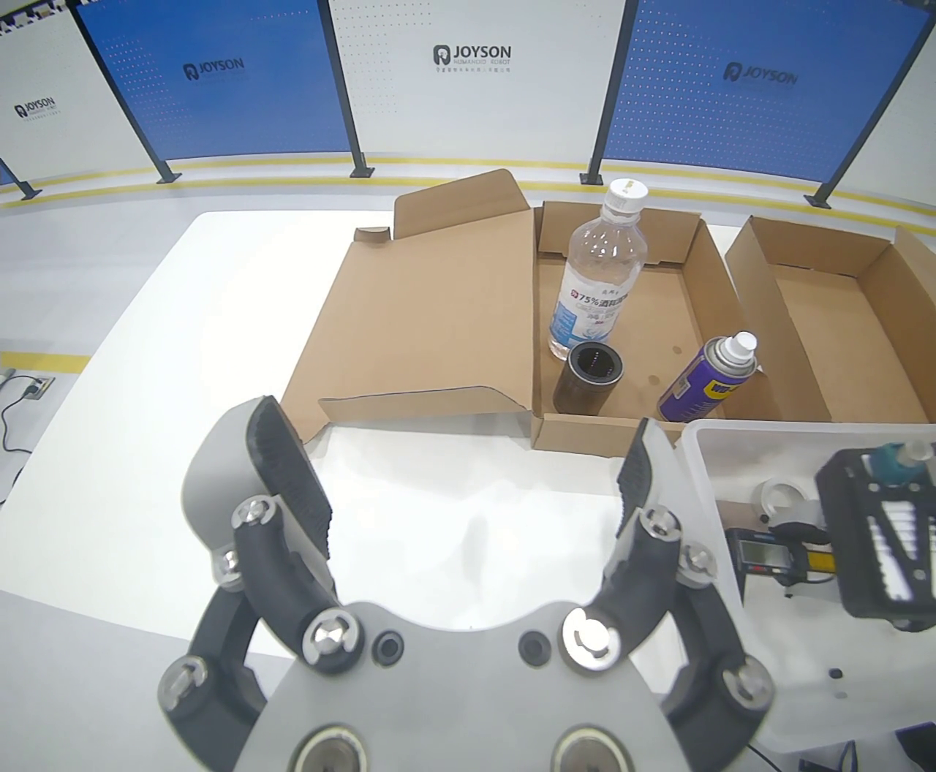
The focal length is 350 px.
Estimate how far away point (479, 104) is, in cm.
191.0
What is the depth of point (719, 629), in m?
0.07
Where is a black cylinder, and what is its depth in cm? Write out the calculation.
Position in the image: (586, 379)
Edges: (562, 370), (611, 391)
Span in the image = sqrt((611 - 562)**2 + (391 - 370)**2) = 53 px
Real span ~ 4.6 cm
Distance from the camera = focal length * real span / span in the image = 350 * 4.6 / 53 = 30.4 cm
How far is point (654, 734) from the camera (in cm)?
4.8
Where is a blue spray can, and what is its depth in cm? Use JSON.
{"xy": [705, 379], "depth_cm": 29.5}
